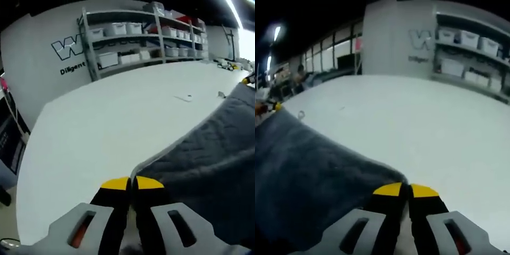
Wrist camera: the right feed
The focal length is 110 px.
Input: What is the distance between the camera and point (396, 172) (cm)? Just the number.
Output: 12.6
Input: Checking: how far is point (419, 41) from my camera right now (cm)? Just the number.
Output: 171.8
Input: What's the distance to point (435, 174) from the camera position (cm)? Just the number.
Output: 12.0
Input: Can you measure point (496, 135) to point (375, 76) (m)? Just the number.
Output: 0.807
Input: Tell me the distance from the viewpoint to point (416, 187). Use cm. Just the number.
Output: 9.2
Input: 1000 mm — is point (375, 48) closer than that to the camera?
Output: no
